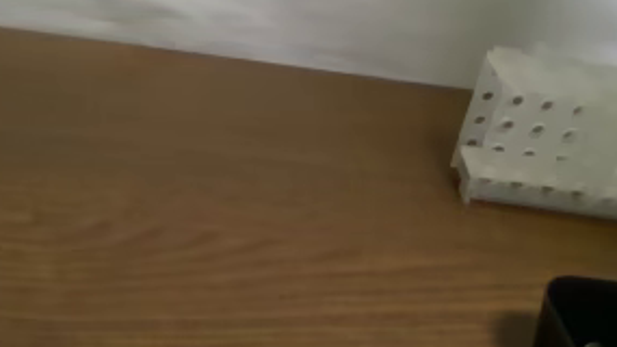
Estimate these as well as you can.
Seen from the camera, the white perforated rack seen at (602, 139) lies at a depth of 483 millimetres.
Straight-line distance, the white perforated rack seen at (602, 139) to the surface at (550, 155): 35 millimetres.
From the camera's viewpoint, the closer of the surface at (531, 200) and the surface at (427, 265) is the surface at (427, 265).
